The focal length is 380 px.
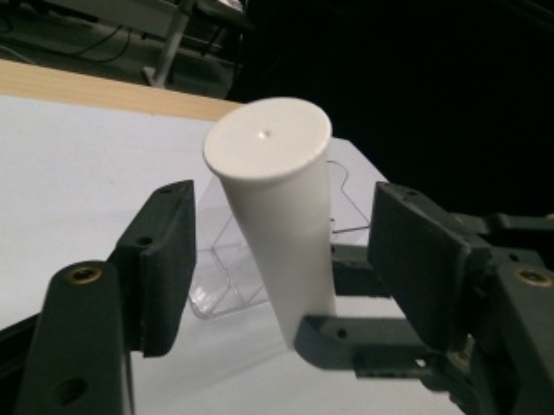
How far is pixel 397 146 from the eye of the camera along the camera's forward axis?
1.104 metres

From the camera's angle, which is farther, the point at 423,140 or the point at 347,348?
the point at 423,140

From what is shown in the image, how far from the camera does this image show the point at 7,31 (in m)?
1.495

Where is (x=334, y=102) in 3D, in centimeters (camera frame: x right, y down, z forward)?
(18.8, -34.2, 123.9)

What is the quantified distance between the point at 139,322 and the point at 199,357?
0.184 meters

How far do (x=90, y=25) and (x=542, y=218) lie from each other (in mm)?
2275

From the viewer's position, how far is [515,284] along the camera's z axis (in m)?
0.066

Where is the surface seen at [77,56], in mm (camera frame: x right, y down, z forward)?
(-902, -684, 1640)

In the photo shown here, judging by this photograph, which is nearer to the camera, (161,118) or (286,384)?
(286,384)

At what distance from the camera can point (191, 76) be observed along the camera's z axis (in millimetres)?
2097

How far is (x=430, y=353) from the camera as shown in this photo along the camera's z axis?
0.122 metres

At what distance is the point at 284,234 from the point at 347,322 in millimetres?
42

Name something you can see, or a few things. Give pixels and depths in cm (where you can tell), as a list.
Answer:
- tube (284, 234): 10.2 cm
- flat round cap (265, 137)

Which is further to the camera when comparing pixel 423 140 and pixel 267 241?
pixel 423 140

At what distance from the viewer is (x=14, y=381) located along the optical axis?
0.204 feet

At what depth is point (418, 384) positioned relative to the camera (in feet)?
1.101

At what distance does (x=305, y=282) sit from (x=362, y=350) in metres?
0.030

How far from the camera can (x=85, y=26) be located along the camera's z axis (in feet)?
6.145
